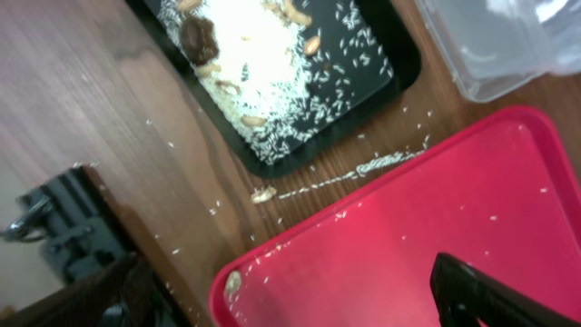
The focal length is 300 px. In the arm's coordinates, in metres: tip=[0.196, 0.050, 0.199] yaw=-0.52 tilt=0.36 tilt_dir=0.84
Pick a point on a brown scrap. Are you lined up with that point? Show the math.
Brown scrap: pixel (263, 193)
Going straight down, the gripper lands at: (274, 176)
Error right in the picture ≈ -0.011 m
Error up in the picture ≈ -0.020 m
Picture right, in the arm's axes = (cos(yaw), sin(yaw)) = (cos(-0.52), sin(-0.52)) = (0.868, -0.497)
Picture up, in the arm's axes = (-sin(yaw), cos(yaw)) = (0.497, 0.868)
Move = error right × picture right + error up × picture up = -0.011 × (0.868, -0.497) + (-0.020) × (0.497, 0.868) = (-0.019, -0.012) m
Goal = tip + move = (0.196, 0.050) + (-0.019, -0.012) = (0.177, 0.038) m
Length of the move = √((-0.019)² + (-0.012)²) = 0.022 m
Lined up (within 0.02 m)? 0.022 ≥ 0.02, so no
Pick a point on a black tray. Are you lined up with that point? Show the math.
Black tray: pixel (381, 82)
Going straight down, the gripper lands at: (274, 176)
Error right in the picture ≈ 0.109 m
Error up in the picture ≈ 0.095 m
Picture right, in the arm's axes = (cos(yaw), sin(yaw)) = (cos(-0.52), sin(-0.52)) = (0.868, -0.497)
Picture up, in the arm's axes = (-sin(yaw), cos(yaw)) = (0.497, 0.868)
Move = error right × picture right + error up × picture up = 0.109 × (0.868, -0.497) + 0.095 × (0.497, 0.868) = (0.142, 0.028) m
Goal = tip + move = (0.196, 0.050) + (0.142, 0.028) = (0.338, 0.078) m
Length of the move = √(0.142² + 0.028²) = 0.145 m
Lined up (within 0.02 m)? 0.145 ≥ 0.02, so no
